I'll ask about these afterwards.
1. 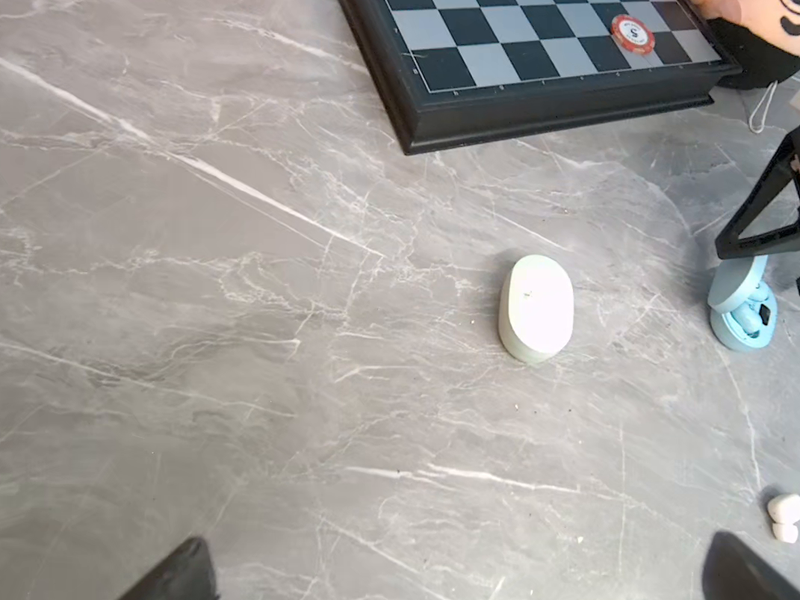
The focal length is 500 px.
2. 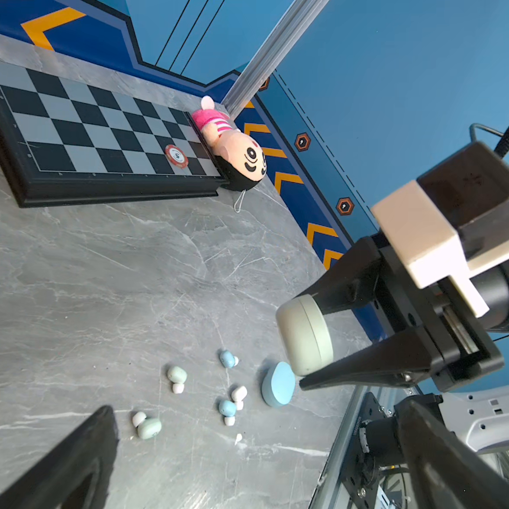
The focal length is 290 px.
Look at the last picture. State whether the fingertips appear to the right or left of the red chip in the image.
right
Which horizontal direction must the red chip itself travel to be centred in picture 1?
left
